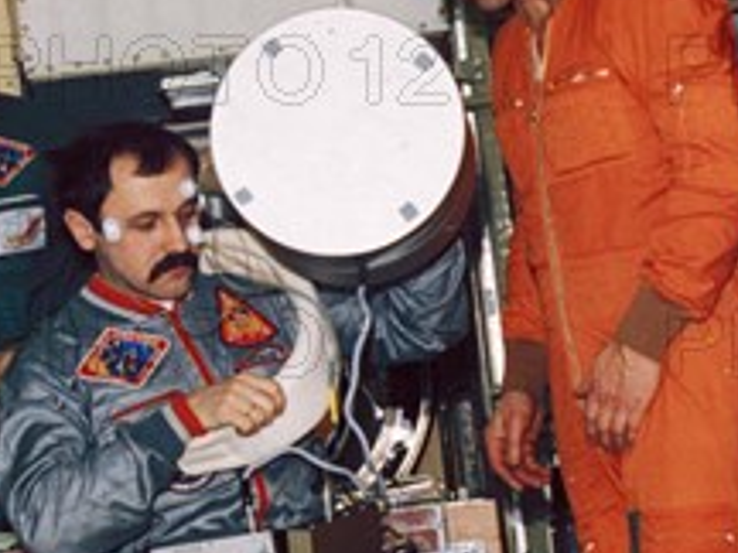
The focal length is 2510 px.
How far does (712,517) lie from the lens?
4074 mm

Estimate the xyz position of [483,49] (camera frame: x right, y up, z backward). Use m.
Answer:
(0.26, 0.52, -5.78)

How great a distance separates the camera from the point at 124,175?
14.2ft

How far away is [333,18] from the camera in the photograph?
4.13 meters

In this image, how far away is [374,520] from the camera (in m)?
4.37

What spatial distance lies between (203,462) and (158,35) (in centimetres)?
187

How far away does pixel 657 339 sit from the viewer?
409 centimetres

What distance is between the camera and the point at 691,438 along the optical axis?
161 inches

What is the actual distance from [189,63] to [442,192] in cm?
193

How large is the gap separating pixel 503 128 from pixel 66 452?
3.20ft

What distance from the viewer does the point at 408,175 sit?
4.07 m

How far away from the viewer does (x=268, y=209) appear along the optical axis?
4066 millimetres

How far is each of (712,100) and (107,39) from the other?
2.12m

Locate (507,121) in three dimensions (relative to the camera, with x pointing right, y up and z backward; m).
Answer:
(0.24, 0.27, -4.46)

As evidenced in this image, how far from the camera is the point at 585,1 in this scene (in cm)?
430

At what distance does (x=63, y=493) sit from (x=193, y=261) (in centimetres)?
48

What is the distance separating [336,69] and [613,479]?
833mm

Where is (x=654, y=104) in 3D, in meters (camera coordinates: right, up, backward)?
(0.47, 0.29, -4.20)
